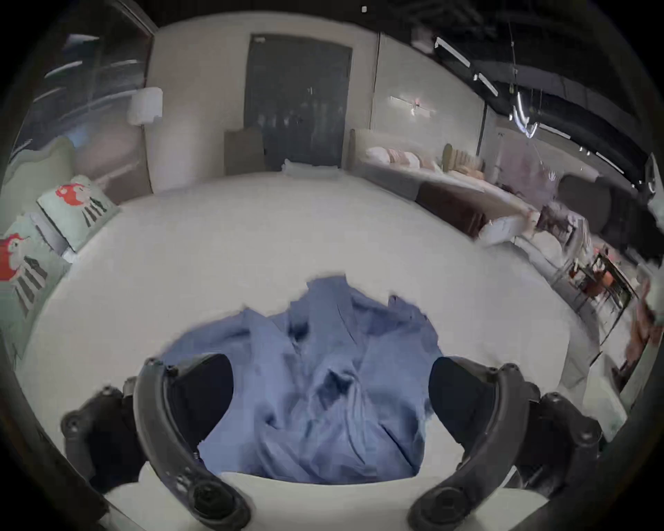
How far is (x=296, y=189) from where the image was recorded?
31.25 inches

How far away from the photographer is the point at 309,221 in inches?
21.00

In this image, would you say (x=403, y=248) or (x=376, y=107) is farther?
(x=376, y=107)

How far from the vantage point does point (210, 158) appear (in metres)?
1.928

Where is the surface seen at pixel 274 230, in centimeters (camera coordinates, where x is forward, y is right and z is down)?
(47.3, -14.4, -8.6)

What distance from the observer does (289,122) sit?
7.058ft

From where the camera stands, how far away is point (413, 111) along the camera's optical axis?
2609 millimetres

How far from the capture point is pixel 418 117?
2707mm

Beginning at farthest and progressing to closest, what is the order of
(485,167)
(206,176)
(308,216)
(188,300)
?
(485,167) → (206,176) → (308,216) → (188,300)

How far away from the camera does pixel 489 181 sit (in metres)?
4.474

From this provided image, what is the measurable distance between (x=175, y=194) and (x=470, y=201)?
79.48 inches

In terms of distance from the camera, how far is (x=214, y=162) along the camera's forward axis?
199.1cm

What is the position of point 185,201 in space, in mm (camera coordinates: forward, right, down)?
(658, -624, -270)

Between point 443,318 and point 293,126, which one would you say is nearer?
point 443,318

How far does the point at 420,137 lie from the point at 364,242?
12.408 ft

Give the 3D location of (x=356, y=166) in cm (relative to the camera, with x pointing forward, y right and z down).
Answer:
(268.8, 35.4, -147.3)

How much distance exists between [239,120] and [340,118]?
1.424m

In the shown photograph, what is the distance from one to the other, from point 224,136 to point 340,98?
6.059ft

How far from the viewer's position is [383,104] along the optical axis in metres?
2.404

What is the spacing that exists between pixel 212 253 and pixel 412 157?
10.420ft

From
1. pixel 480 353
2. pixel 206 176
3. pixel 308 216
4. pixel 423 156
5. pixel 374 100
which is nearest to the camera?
pixel 480 353

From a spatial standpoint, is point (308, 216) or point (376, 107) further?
point (376, 107)

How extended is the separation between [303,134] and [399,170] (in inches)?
55.87
